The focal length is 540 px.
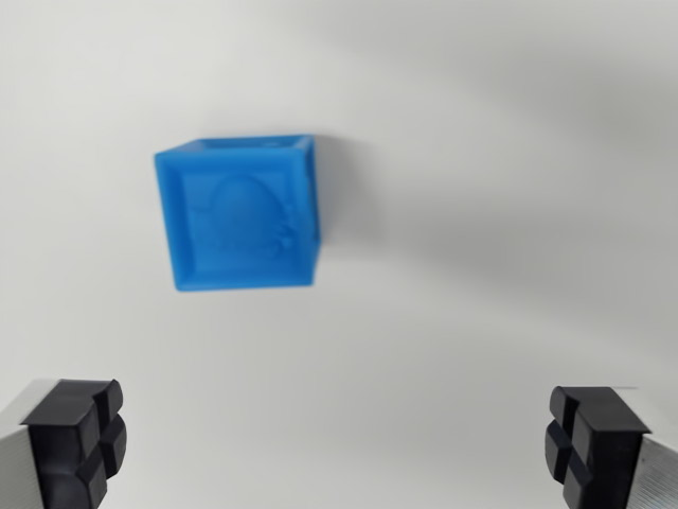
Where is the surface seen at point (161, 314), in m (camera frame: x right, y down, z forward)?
(-0.093, 0.029, 0.270)

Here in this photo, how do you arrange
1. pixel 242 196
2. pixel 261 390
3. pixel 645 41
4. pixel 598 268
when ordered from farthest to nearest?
pixel 261 390 → pixel 598 268 → pixel 645 41 → pixel 242 196

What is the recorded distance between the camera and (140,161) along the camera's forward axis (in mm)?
249

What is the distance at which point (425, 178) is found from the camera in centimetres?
24.9

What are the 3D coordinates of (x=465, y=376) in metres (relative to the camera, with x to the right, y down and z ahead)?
(0.061, 0.062, 0.277)

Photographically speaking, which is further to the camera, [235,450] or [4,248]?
[235,450]

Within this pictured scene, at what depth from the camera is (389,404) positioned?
0.28 m

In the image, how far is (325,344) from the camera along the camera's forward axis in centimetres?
27.3

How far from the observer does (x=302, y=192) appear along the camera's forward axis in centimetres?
20.0

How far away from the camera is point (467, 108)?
0.786 ft

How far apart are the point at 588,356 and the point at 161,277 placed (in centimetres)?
21.7

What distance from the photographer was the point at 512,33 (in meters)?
0.23

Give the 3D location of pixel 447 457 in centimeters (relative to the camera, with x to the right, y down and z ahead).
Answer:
(5.4, 10.9, 29.1)

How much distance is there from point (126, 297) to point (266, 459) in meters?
0.11

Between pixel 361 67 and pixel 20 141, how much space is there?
159 mm

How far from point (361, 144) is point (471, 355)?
0.12 meters

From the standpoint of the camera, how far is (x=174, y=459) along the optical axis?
29.4 centimetres

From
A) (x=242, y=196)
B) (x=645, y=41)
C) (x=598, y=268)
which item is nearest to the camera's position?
(x=242, y=196)

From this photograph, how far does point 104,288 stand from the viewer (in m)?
0.27

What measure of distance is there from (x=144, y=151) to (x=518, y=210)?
0.17 metres

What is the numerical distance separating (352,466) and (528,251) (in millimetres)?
148

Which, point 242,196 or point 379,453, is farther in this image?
point 379,453
